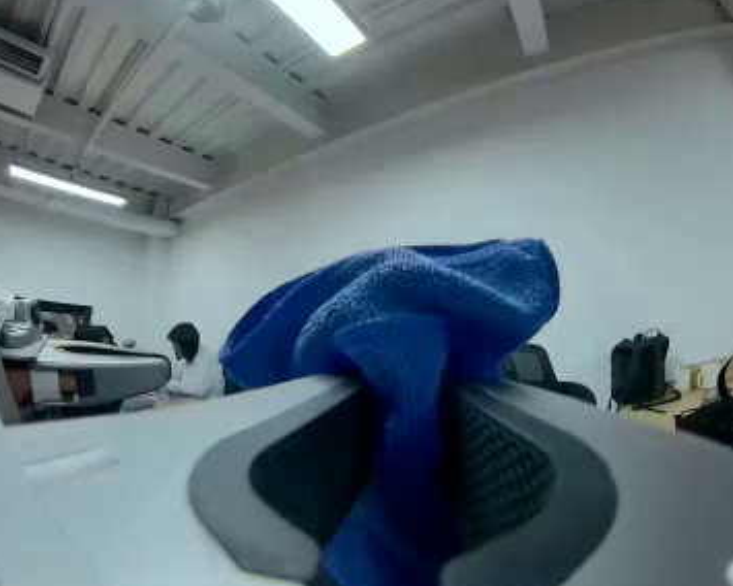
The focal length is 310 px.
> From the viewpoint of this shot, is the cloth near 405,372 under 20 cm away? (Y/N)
Y
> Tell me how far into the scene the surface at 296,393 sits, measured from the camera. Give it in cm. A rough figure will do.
roughly 9 cm
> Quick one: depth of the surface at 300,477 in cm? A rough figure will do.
roughly 8 cm
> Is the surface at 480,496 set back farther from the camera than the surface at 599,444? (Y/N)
Y
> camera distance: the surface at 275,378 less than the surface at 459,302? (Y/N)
N
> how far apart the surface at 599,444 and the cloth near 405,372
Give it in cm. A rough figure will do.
roughly 6 cm
